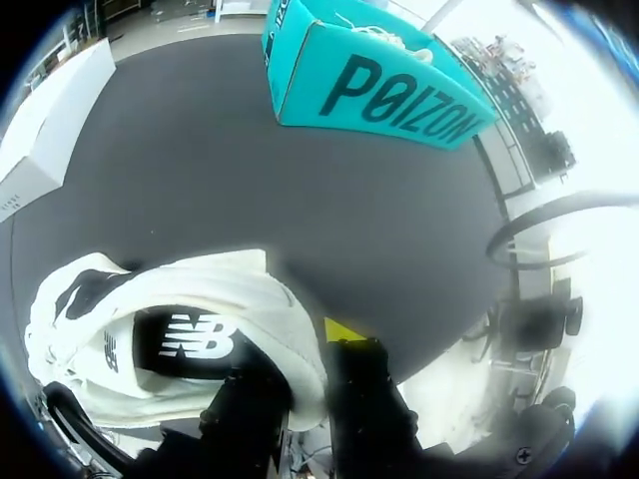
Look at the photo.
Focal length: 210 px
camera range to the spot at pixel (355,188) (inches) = 10.5
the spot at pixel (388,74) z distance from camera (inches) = 6.8
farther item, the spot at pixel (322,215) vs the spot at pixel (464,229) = spot at pixel (464,229)
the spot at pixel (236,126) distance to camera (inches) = 9.1
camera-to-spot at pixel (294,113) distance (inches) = 9.1
